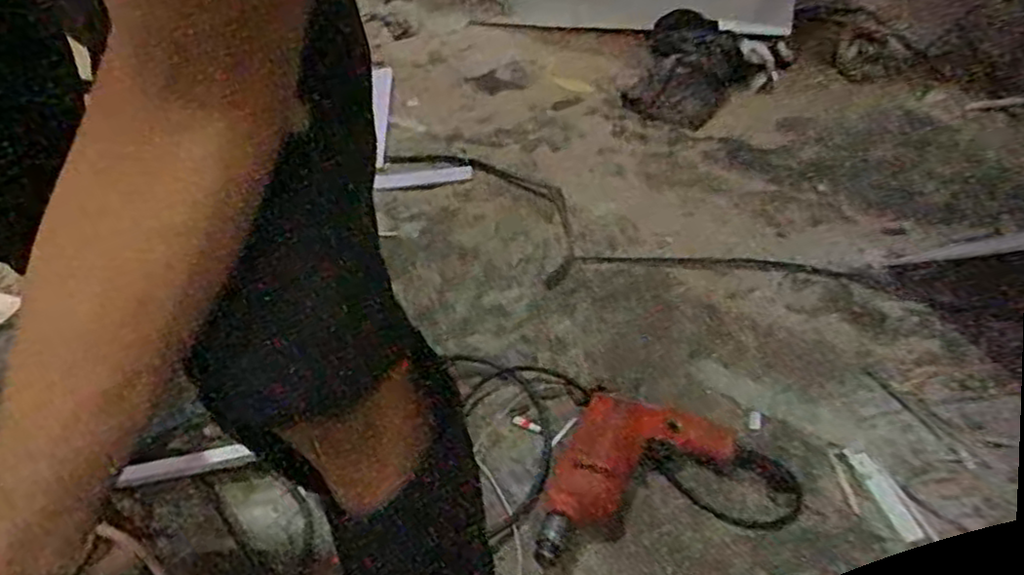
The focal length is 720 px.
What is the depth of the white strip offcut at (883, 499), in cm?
79.8
